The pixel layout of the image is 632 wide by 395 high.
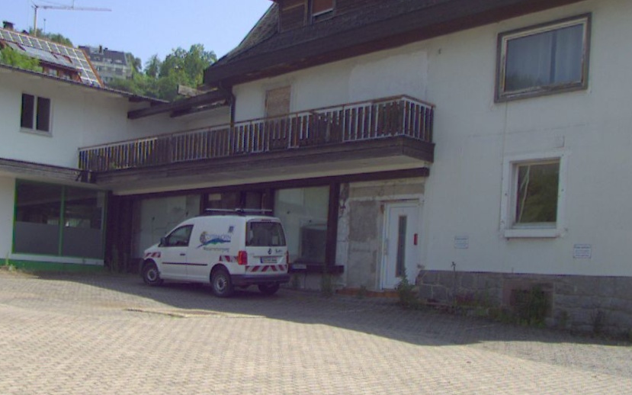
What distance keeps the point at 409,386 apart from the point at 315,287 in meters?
11.7

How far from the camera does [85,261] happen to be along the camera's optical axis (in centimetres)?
2410

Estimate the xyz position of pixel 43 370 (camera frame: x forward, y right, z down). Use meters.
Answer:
(7.12, -2.70, 1.64)

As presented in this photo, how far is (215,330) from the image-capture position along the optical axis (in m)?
10.8

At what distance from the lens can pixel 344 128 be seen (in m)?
18.4

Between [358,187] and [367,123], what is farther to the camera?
[358,187]

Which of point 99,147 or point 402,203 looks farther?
point 99,147

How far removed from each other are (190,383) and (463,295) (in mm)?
10433

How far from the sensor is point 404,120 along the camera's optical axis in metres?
18.9

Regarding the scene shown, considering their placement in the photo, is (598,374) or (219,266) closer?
(598,374)

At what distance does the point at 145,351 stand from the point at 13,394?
8.57 feet

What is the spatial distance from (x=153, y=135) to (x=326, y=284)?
467 inches

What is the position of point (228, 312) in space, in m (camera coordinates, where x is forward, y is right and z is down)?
(14.13, -1.65, 2.07)

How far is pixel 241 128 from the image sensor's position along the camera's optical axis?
22625 mm

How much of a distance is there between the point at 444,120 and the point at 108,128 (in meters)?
13.1

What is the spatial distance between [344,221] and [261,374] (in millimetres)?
11701

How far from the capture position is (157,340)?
945 centimetres

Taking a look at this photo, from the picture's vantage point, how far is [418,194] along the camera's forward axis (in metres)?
18.4

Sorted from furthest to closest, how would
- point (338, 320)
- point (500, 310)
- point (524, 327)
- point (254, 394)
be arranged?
1. point (500, 310)
2. point (524, 327)
3. point (338, 320)
4. point (254, 394)

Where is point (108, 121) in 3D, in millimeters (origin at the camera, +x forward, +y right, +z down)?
(26364, -7327, -2622)

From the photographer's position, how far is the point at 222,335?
10.4 meters

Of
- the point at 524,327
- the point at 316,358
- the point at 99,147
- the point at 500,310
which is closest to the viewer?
the point at 316,358

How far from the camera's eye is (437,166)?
18108mm
